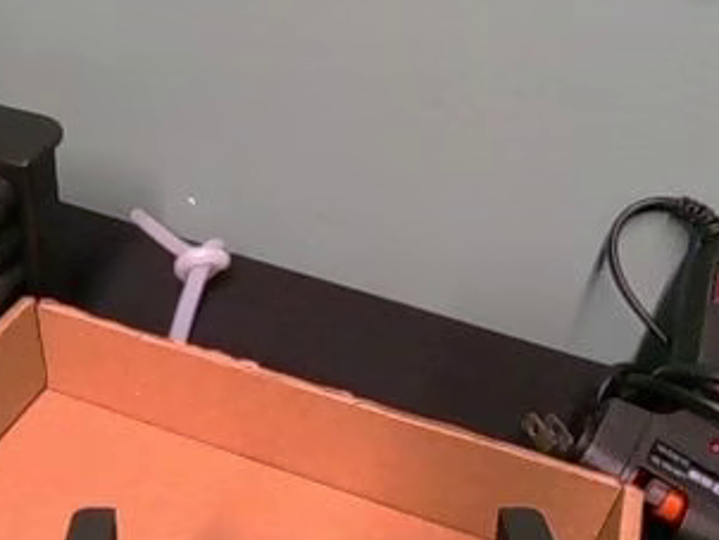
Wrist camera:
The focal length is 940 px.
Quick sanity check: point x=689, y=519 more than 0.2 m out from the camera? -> Yes.
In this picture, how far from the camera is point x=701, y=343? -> Its depth is about 0.294 m.
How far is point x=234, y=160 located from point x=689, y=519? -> I'd say 0.218 m.
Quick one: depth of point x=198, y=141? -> Approximately 0.389 m.
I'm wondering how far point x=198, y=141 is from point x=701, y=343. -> Straight line: 0.209 m.
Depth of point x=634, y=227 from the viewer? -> Depth: 0.342 m.
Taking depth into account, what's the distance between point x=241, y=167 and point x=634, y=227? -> 0.156 m or so.
